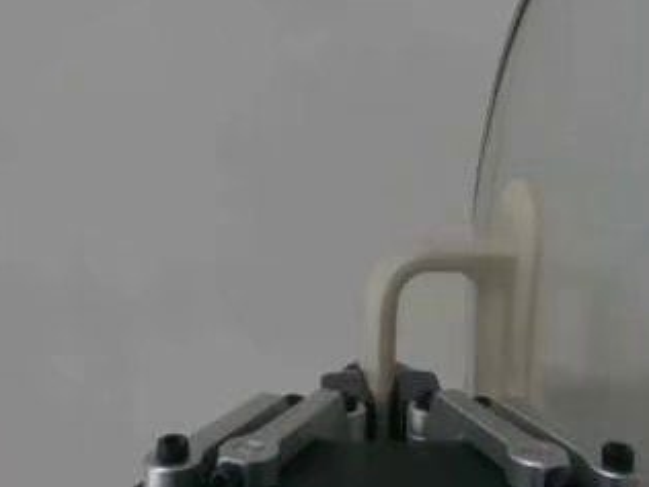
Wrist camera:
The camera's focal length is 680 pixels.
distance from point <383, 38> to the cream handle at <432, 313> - 0.248m
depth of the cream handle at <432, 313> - 0.618m
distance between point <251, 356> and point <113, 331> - 0.130m
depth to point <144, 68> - 0.577m
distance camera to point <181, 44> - 0.570m
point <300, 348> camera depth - 0.634m
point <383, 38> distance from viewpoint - 0.560m
